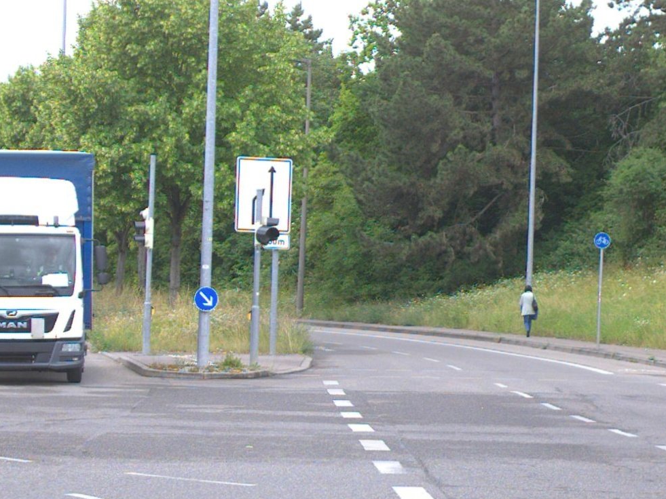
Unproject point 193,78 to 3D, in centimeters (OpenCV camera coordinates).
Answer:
(-362, -441, 6049)

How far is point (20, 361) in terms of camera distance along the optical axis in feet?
120

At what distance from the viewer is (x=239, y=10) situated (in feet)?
196

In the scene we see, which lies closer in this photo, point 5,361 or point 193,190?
point 5,361

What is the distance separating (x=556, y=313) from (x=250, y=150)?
1723cm

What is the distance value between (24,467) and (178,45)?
40.6 metres

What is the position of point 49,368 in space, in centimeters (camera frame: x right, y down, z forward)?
(-450, 188, 3695)

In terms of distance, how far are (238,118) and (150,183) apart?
10.1ft

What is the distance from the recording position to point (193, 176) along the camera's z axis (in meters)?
58.7

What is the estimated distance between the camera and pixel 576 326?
72502mm

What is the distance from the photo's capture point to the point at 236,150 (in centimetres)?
5940

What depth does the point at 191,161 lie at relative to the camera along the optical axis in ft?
191

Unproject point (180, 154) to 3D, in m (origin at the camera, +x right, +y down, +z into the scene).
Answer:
(-3.83, -2.36, 58.24)

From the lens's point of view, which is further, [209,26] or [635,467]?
[209,26]

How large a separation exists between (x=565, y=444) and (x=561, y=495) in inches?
255

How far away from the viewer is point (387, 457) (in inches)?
844

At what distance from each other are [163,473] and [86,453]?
253 cm

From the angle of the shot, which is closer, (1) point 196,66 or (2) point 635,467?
(2) point 635,467

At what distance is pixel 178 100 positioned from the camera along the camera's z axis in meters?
59.4

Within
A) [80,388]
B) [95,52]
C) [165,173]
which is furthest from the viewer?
[95,52]

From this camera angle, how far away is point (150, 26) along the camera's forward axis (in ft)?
197

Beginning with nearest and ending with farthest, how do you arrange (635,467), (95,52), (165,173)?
1. (635,467)
2. (165,173)
3. (95,52)

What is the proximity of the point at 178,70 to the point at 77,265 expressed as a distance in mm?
23138
